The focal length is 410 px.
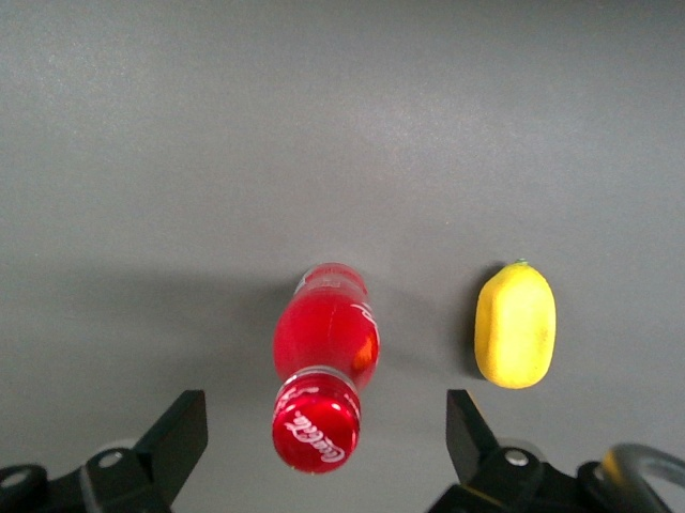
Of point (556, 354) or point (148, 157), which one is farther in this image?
point (556, 354)

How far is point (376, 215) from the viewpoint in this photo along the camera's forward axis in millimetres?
301

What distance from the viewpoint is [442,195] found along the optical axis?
0.301 m

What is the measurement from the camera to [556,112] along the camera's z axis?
0.296m

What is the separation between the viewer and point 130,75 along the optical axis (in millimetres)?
283

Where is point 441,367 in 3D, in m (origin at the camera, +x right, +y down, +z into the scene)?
(0.072, 0.085, 0.317)

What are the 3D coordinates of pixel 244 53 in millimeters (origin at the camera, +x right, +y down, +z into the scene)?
(-71, -141, 284)

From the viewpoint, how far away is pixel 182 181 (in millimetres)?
293

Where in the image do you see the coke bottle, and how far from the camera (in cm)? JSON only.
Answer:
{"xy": [324, 358], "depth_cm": 15.3}

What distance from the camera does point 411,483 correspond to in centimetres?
32.9

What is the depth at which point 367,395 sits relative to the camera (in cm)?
31.8

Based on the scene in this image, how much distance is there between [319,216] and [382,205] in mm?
46

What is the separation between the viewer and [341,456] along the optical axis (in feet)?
0.404

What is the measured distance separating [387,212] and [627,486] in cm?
23.2

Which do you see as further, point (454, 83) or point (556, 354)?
point (556, 354)

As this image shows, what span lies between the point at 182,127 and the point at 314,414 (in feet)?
0.794

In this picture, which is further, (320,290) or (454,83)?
(454,83)

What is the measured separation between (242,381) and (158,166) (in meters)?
0.170
